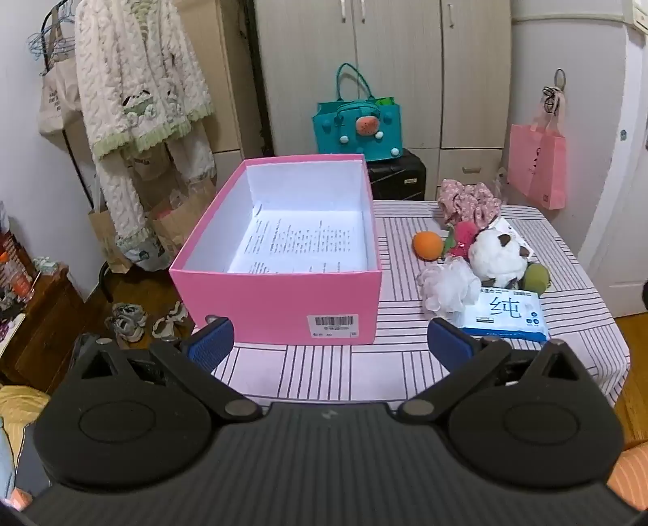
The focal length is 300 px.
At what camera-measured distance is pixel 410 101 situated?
1.072m

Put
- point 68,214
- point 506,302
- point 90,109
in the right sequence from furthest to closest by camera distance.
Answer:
point 68,214
point 90,109
point 506,302

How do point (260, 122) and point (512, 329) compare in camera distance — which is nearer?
point (512, 329)

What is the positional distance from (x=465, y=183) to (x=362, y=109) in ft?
2.269

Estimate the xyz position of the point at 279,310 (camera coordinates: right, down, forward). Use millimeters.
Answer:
(-45, 59, 283)

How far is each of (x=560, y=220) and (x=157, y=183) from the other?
1725mm

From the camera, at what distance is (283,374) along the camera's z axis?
294 millimetres

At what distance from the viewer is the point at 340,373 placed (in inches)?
11.48

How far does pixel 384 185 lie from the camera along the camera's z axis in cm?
104.3

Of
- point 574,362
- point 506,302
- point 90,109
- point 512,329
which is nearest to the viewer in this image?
point 574,362

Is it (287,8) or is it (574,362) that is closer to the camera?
(574,362)

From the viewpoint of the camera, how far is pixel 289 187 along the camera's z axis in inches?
20.20

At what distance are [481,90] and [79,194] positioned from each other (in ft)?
6.240

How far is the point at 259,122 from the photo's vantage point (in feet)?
4.431

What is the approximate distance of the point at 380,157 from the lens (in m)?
1.022

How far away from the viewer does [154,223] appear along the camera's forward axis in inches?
40.63

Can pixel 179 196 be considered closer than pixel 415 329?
No

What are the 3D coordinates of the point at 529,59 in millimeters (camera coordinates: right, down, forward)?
(831, -777, 837)

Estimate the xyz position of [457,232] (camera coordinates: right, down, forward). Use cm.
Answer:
(18.1, -2.3, 39.3)

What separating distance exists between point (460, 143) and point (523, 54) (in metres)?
0.532

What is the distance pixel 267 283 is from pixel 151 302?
130.1cm

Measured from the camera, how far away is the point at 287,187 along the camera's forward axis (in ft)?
1.685

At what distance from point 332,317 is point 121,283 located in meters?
1.576
